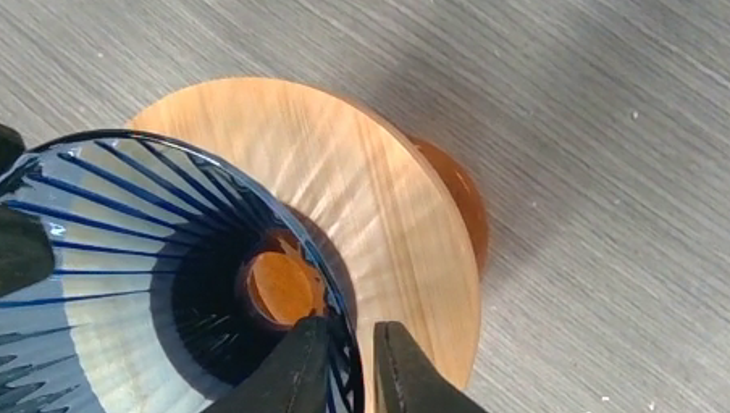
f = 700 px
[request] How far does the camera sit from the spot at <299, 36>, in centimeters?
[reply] Close to 32 cm.
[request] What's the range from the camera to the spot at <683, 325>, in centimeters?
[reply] About 28 cm from the camera.
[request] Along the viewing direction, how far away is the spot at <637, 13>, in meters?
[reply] The camera is 0.28 m from the spot at <637, 13>.
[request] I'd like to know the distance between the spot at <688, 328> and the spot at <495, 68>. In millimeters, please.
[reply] 133 mm or so.
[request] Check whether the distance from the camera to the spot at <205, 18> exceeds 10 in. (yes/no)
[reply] yes
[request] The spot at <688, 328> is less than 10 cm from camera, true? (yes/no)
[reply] no
